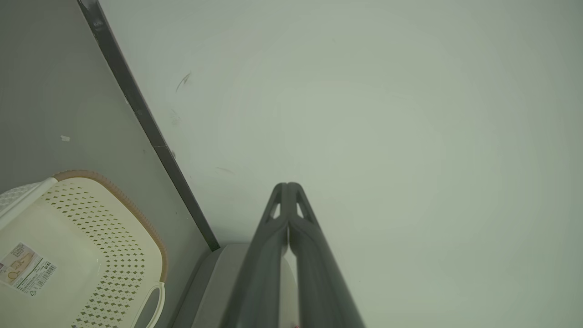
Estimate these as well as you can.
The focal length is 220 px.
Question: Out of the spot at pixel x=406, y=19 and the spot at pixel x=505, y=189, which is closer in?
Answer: The spot at pixel x=406, y=19

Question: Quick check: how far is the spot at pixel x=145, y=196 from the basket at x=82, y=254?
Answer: 18.8 centimeters

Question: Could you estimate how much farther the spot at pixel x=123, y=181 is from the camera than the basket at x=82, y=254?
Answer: 10.5 centimeters

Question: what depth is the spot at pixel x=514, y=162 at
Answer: 48.7 centimeters

